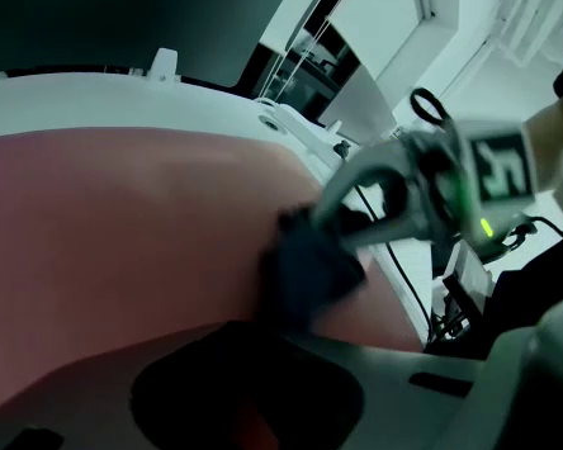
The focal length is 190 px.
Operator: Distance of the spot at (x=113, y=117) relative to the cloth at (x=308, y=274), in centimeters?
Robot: 24.1 cm
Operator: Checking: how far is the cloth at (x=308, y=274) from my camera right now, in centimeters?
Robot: 14.0 cm
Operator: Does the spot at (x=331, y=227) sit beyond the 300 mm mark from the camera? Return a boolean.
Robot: False
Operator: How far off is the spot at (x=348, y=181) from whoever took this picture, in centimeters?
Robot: 16.0 cm
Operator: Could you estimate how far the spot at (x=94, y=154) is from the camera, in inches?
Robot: 4.0 in
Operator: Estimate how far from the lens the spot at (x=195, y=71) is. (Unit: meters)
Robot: 0.266 m
